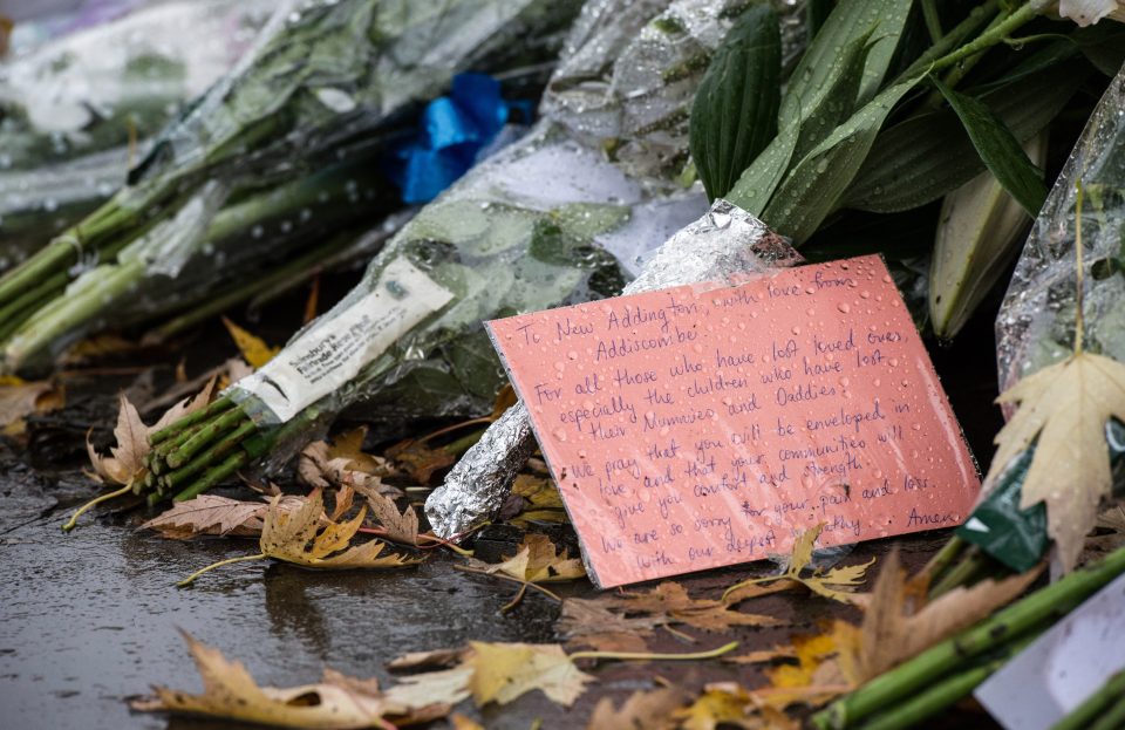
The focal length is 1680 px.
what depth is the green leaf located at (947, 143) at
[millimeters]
Roughly 611 millimeters

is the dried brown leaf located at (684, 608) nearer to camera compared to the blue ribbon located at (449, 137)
Yes

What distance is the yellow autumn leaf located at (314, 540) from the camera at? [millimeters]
Roughly 592 millimeters

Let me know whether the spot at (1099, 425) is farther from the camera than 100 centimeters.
No

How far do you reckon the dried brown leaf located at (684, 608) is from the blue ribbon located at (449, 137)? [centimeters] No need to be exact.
Roughly 36 centimeters

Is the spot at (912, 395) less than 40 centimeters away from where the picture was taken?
No

